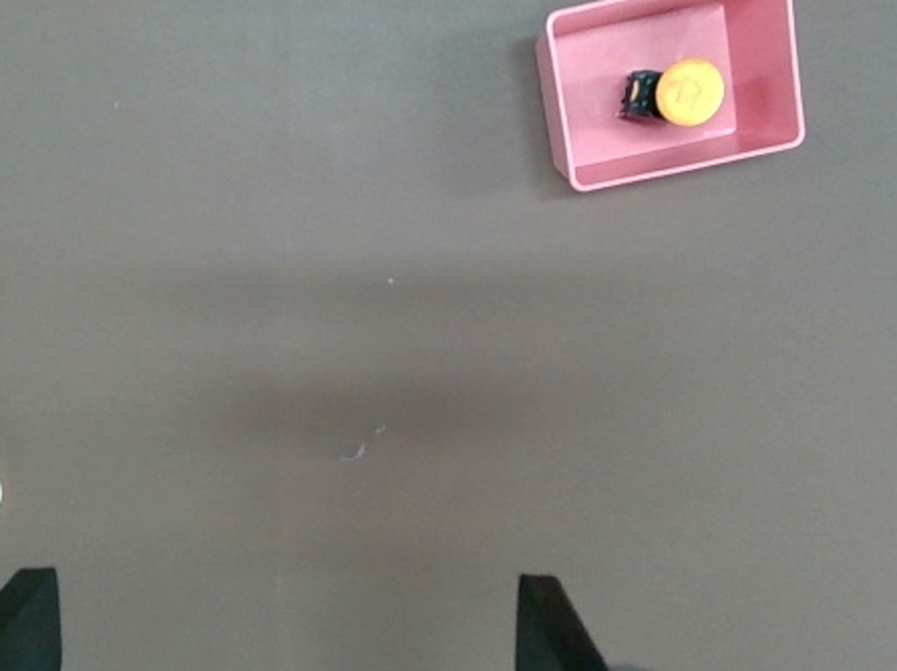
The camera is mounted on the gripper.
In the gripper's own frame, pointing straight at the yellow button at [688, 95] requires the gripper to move up.
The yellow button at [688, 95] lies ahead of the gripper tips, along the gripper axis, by 12.2 inches.
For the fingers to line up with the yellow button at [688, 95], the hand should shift 8.5 inches right.
